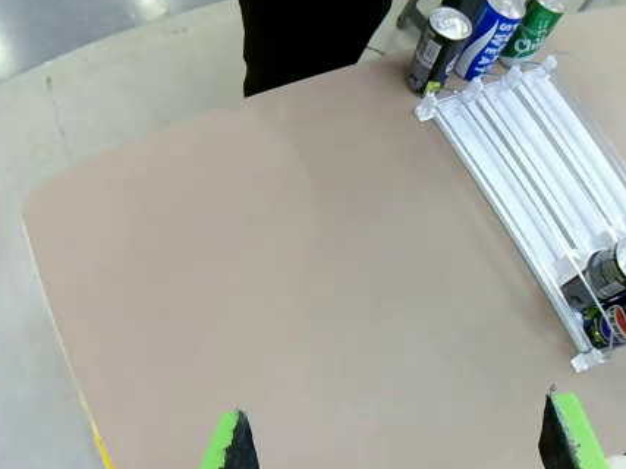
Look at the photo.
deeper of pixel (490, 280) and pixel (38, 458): pixel (38, 458)
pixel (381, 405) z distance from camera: 512 millimetres
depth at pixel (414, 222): 594 millimetres
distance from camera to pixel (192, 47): 1724 millimetres
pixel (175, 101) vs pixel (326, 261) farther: pixel (175, 101)
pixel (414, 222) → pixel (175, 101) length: 1245 millimetres
